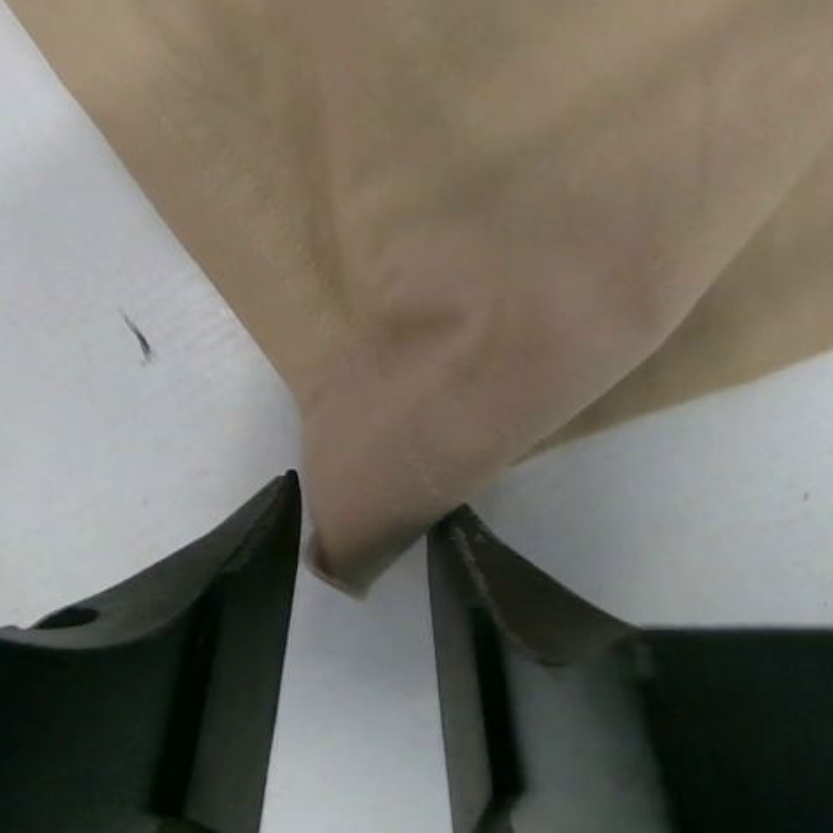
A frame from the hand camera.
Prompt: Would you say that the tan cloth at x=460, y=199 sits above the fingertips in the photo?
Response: yes

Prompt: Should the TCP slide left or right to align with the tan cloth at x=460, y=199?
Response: right

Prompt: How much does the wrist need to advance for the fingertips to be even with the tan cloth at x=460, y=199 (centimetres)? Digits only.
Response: 5.0

